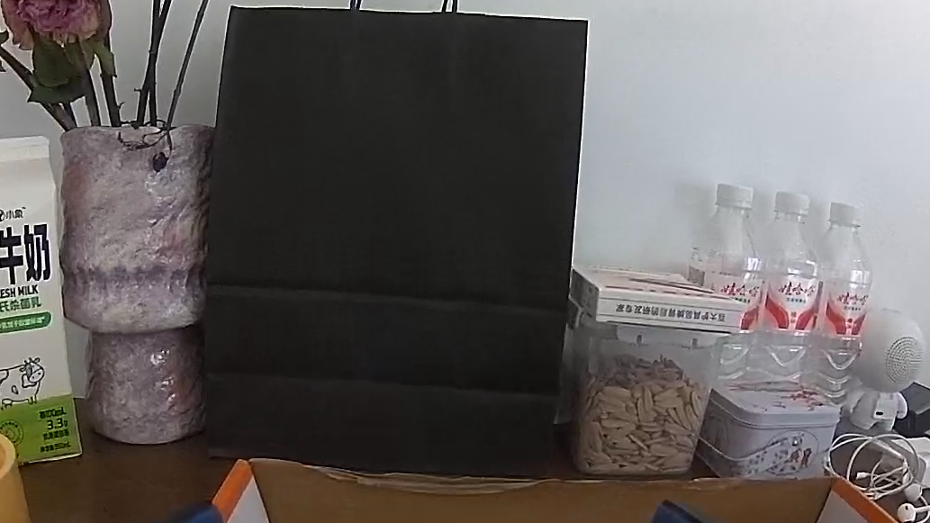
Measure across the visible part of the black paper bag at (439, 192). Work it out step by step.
Real size ≈ 24.7 cm
Edges: (213, 175), (574, 203)
Size in pixels = √((574 − 213)² + (203 − 175)²) = 362 px
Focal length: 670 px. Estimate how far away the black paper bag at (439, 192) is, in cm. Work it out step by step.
Depth = focal length × real size / size in pixels = 670 × 24.7 / 362 = 45.7 cm
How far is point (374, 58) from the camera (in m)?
0.426
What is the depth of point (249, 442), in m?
0.478
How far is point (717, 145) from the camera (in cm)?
54.4
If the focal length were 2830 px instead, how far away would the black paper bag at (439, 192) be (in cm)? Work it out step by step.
Depth = focal length × real size / size in pixels = 2830 × 24.7 / 362 = 193.1 cm
